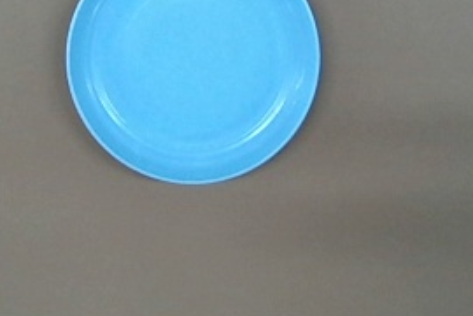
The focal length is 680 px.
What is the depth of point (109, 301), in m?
0.591
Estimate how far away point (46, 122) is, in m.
0.564
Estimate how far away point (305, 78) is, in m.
0.541
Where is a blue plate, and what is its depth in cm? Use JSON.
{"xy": [193, 57], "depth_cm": 54.9}
